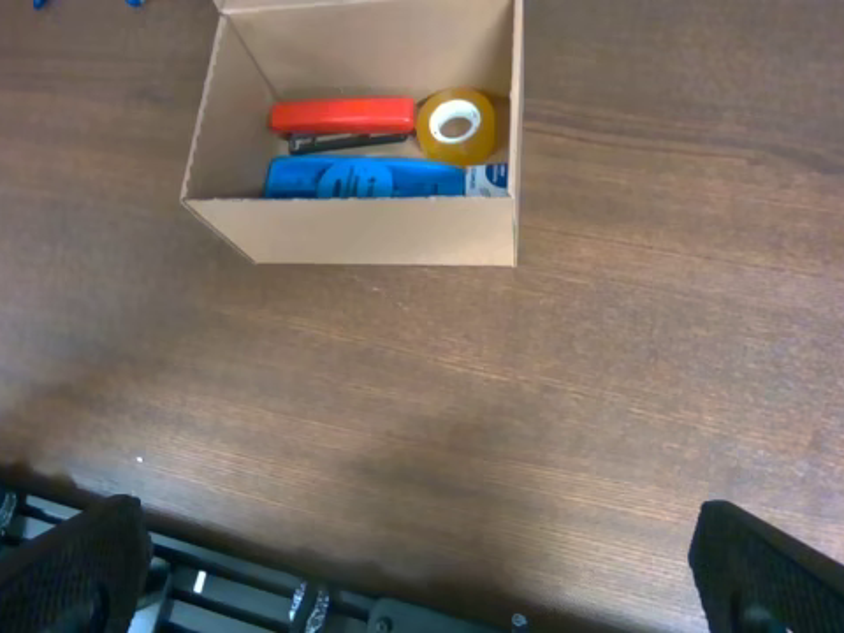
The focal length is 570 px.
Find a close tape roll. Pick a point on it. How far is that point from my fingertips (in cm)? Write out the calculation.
Where the fingertips would meet: at (420, 524), depth ≈ 9.5 cm
Close tape roll: at (456, 146), depth ≈ 40.3 cm
Forward = object depth - fingertip depth = 40.3 - 9.5 = 30.8 cm
Right of the fingertips ≈ 2.4 cm
Down from the fingertips ≈ -15.3 cm
Distance = √(forward² + right² + down²) = √(30.8² + 2.4² + (-15.3)²) = 34.5 cm
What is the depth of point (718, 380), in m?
0.350
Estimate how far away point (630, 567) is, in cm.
33.0
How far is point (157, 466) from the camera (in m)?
0.395
